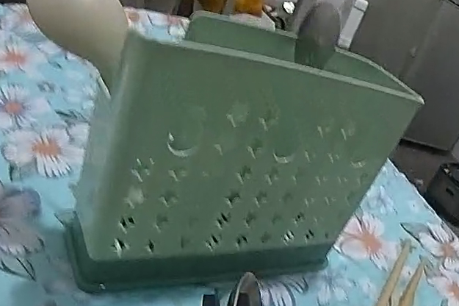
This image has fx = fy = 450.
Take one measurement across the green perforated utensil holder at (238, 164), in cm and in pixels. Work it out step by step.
Real size: about 15.2 cm
Opposite edges: (210, 280), (277, 32)
Size in the image = sqrt((277 - 210)^2 + (280 - 32)^2) = 257 px
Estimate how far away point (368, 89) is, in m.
0.224
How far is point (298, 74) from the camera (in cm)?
20.0
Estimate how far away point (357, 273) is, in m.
0.323
